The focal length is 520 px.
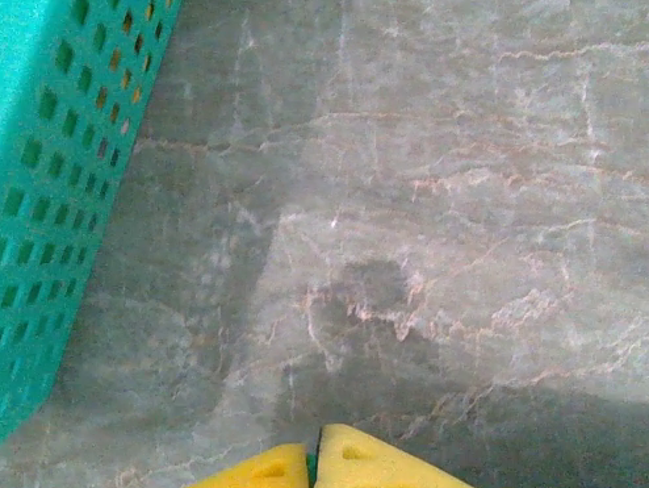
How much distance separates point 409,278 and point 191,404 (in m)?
0.084

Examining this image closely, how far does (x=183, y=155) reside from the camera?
0.586 ft

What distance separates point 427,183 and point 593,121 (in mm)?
56

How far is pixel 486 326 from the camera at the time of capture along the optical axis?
166 mm

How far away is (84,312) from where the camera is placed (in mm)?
175

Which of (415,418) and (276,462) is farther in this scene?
(415,418)

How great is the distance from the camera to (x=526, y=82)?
0.569ft

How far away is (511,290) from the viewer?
0.167 m

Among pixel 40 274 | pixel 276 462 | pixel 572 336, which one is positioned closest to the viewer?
pixel 276 462

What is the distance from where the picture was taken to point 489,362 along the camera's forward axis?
165mm

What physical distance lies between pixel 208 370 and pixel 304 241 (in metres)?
0.054

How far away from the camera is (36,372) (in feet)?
0.489

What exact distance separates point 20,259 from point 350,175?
10.1cm

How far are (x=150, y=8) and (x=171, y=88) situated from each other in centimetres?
3.2

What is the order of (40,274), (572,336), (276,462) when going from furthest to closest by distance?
1. (572,336)
2. (40,274)
3. (276,462)

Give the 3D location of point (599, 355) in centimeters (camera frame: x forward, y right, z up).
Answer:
(16.3, 8.6, -3.5)

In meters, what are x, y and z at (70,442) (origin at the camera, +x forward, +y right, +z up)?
(0.171, -0.088, -0.068)

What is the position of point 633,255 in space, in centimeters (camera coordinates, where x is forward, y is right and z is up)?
(16.5, 9.8, -0.4)

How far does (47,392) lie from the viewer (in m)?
0.165

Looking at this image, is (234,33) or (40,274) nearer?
(40,274)

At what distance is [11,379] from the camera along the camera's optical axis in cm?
13.1

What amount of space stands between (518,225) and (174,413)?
12.9cm
